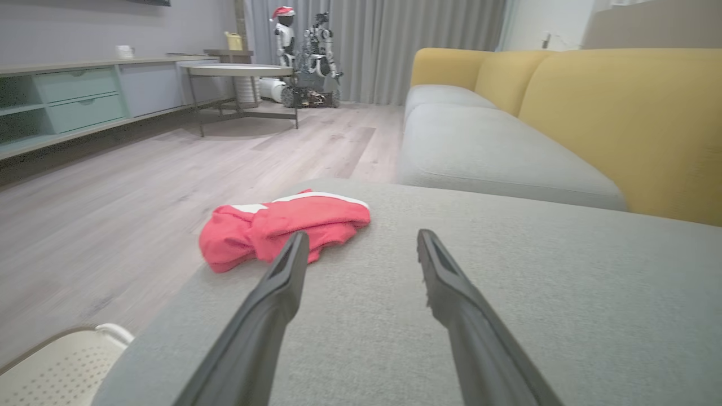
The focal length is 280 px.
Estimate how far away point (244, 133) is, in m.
2.129
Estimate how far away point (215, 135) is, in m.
2.090
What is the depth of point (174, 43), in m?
2.399
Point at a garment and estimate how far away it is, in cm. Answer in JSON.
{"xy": [282, 225], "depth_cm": 30.8}
